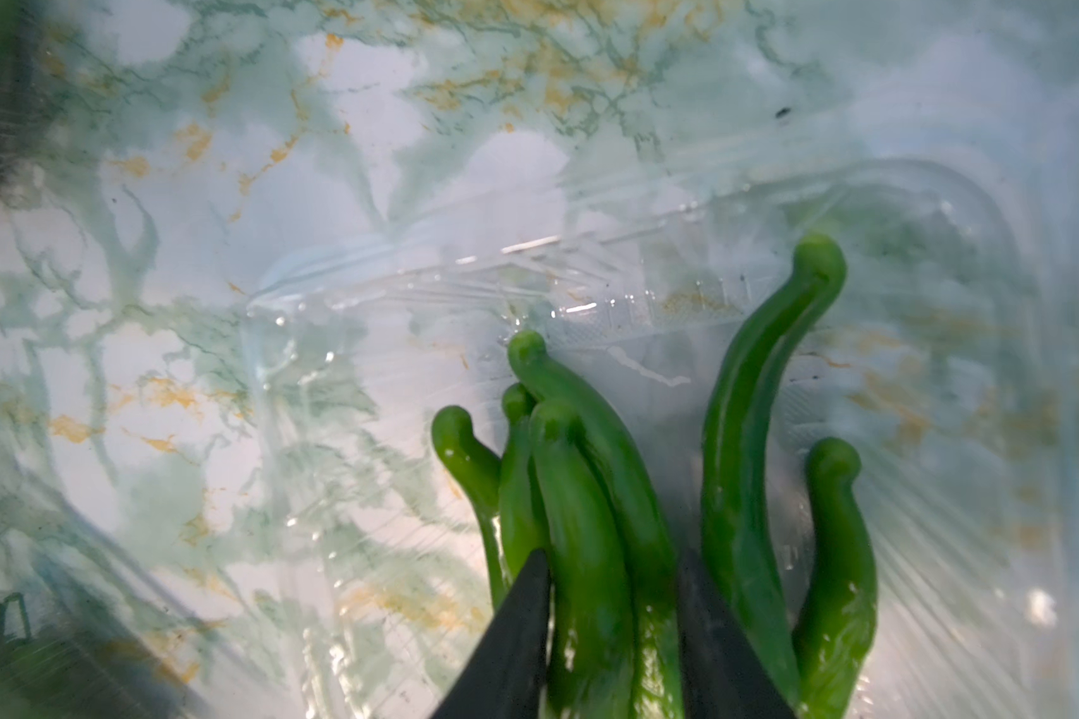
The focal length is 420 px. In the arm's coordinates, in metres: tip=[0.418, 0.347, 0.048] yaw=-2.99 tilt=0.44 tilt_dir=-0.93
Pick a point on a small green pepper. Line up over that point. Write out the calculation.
Small green pepper: pixel (553, 383)
Spot straight below the gripper: (599, 574)
Gap right in the image ≈ -0.017 m
Gap up in the image ≈ 0.036 m
Image right, in the arm's axes = (cos(yaw), sin(yaw)) = (cos(-2.99), sin(-2.99)) = (-0.989, -0.151)
Image up, in the arm's axes = (-sin(yaw), cos(yaw)) = (0.151, -0.989)
Move = gap right × image right + gap up × image up = -0.017 × (-0.989, -0.151) + 0.036 × (0.151, -0.989) = (0.022, -0.033) m
Target = tip + move = (0.418, 0.347) + (0.022, -0.033) = (0.440, 0.314) m
Distance to move = √(0.022² + (-0.033)²) = 0.040 m
Lined up already (within 0.02 m)? 0.040 ≥ 0.02, so no
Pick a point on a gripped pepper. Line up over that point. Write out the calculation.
Gripped pepper: pixel (591, 667)
Spot straight below the gripper: (599, 574)
Gap right in the image ≈ 0.002 m
Gap up in the image ≈ -0.006 m
Image right, in the arm's axes = (cos(yaw), sin(yaw)) = (cos(-2.99), sin(-2.99)) = (-0.989, -0.151)
Image up, in the arm's axes = (-sin(yaw), cos(yaw)) = (0.151, -0.989)
Move = gap right × image right + gap up × image up = 0.002 × (-0.989, -0.151) + (-0.006) × (0.151, -0.989) = (-0.003, 0.006) m
Target = tip + move = (0.418, 0.347) + (-0.003, 0.006) = (0.415, 0.353) m
Distance to move = √((-0.003)² + 0.006²) = 0.007 m
Lined up already (within 0.02 m)? 0.007 < 0.02, so yes
